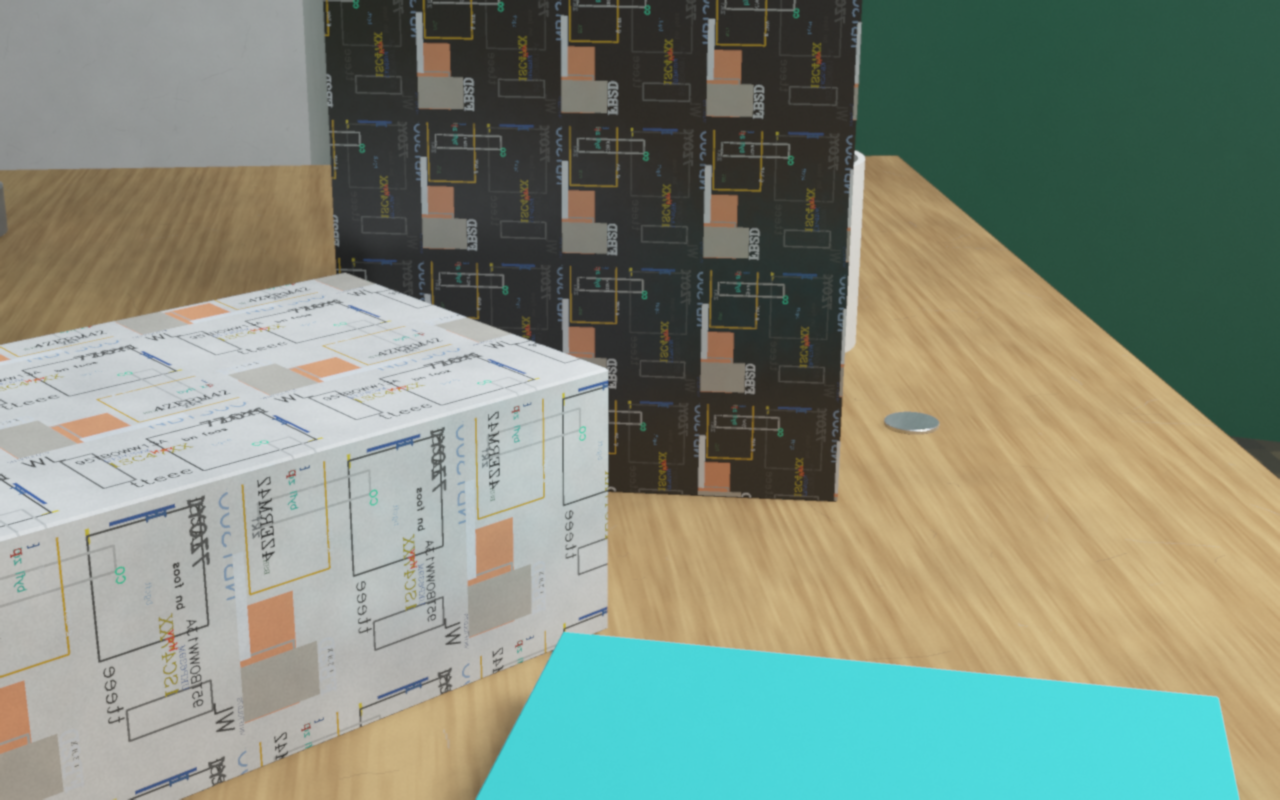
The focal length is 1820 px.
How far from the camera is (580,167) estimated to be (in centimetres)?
68.3

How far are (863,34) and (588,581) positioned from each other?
9.733 ft

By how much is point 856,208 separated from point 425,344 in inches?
13.11

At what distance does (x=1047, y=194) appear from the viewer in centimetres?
342.2

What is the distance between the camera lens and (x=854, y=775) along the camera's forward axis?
1.585ft

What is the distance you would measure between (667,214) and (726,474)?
107mm

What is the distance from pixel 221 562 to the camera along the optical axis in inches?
19.71

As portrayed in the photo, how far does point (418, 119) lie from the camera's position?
683mm

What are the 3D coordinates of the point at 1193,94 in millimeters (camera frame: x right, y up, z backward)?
(995, 549, -3281)

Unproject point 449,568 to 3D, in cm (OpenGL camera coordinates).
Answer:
(-5.8, -5.2, -55.8)

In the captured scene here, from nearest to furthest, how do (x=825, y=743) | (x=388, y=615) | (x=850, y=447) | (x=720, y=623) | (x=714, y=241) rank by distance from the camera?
(x=825, y=743), (x=388, y=615), (x=720, y=623), (x=714, y=241), (x=850, y=447)

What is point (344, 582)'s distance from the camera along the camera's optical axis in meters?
0.532

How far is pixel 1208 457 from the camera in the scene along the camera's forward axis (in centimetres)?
76.9

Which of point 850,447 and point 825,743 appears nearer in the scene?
point 825,743

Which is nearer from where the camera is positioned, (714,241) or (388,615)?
(388,615)

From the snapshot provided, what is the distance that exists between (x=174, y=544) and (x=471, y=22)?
10.24 inches

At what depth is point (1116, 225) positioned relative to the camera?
339.9cm

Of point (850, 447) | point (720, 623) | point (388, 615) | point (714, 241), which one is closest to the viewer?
point (388, 615)

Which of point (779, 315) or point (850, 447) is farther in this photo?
point (850, 447)

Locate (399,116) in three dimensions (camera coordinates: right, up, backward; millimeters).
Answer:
(-90, 106, -683)

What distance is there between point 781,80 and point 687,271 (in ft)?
0.264

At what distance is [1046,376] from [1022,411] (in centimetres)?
5.3

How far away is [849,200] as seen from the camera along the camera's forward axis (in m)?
0.678
